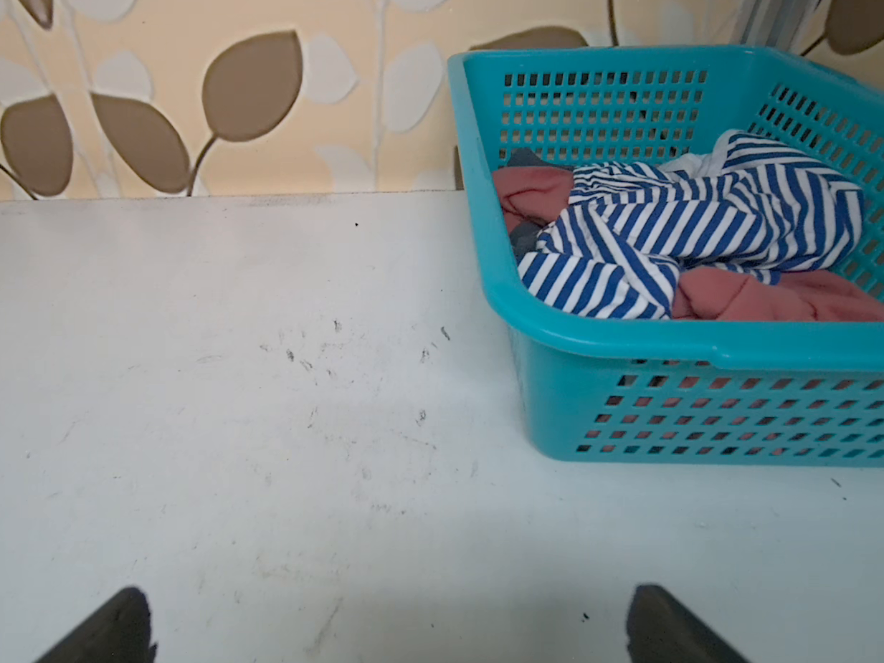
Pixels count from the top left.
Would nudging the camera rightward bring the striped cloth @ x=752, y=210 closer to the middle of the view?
yes
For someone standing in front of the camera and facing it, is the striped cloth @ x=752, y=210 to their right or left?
left
